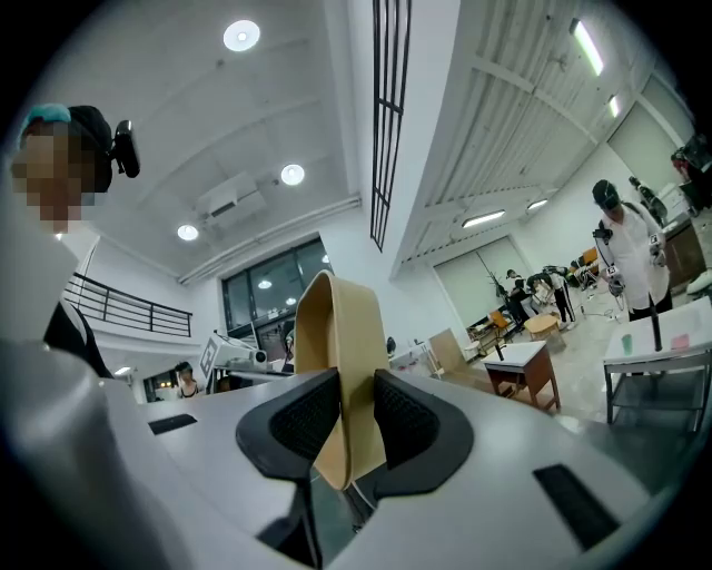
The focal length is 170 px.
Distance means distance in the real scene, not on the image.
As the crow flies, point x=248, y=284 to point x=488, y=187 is 609 centimeters.
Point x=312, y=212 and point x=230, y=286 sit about 332 centimeters from each other.
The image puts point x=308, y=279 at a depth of 442 centimeters.
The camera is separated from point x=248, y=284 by 441 centimeters.
